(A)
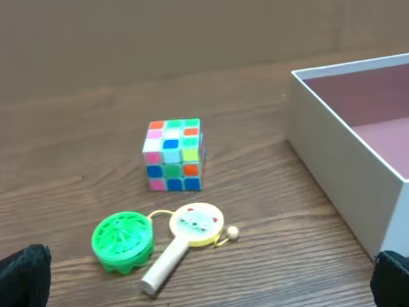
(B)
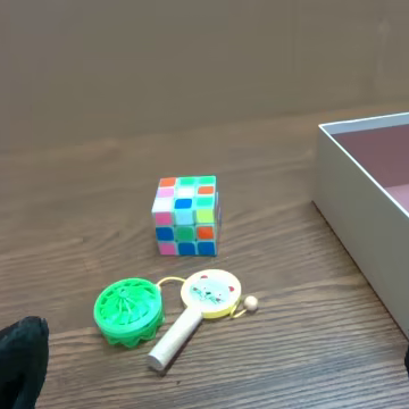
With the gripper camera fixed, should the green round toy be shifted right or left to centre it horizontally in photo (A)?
right
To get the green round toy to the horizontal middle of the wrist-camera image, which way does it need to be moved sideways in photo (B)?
right
